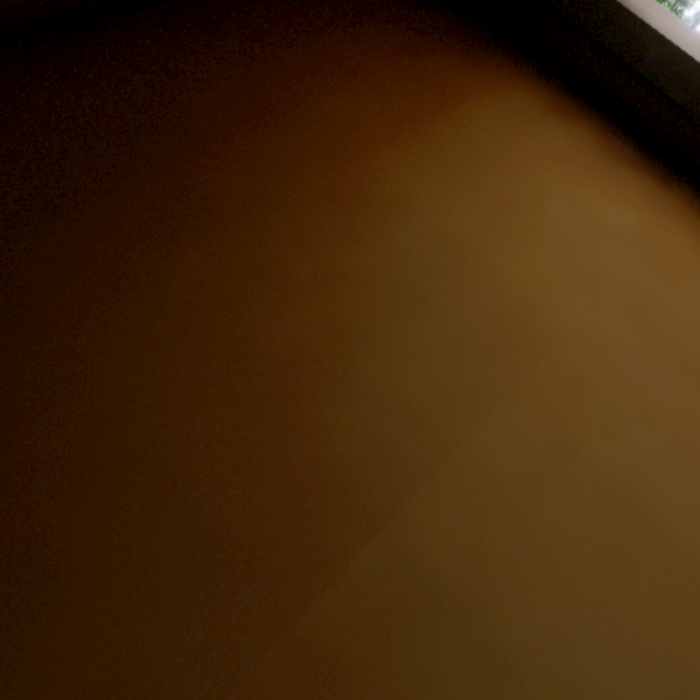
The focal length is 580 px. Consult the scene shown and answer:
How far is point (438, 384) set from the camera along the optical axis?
1.13 meters

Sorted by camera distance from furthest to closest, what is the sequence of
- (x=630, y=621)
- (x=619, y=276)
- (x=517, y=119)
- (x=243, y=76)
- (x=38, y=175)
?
(x=517, y=119) > (x=243, y=76) > (x=619, y=276) > (x=38, y=175) > (x=630, y=621)

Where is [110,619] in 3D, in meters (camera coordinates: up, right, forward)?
(-0.37, -0.32, 0.88)

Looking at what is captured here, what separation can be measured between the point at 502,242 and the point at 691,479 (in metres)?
0.66

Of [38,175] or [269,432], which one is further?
[38,175]

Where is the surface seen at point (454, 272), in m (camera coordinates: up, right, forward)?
(0.18, 0.24, 1.26)

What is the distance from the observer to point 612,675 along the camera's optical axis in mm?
931

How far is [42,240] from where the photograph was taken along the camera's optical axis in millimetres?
1134

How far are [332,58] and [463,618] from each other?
54.0 inches

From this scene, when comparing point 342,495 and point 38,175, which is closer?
point 342,495

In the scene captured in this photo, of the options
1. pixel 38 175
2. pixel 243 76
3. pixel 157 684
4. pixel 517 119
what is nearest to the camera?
pixel 157 684

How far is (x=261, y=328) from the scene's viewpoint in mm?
1121

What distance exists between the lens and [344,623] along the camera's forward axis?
0.91 meters

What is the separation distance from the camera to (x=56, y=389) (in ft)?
3.32

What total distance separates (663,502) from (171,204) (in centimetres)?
115

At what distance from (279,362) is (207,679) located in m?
0.49

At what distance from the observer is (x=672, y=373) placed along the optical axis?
1231mm

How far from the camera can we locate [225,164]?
4.24 ft

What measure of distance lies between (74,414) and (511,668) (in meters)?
0.80

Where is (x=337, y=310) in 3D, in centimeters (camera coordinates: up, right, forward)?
(8, -2, 117)

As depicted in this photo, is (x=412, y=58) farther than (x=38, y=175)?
Yes

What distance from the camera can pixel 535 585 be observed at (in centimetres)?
98

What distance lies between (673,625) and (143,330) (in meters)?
1.07
